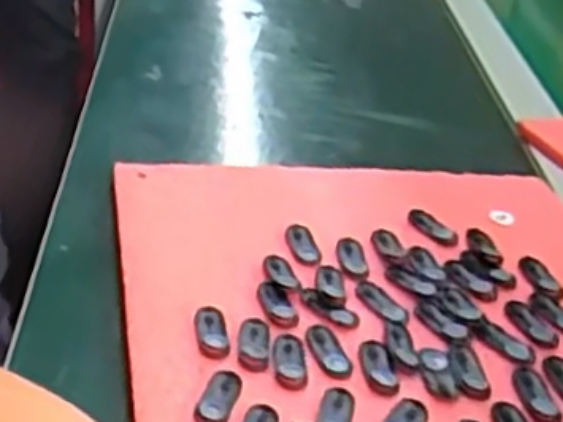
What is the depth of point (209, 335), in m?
0.43
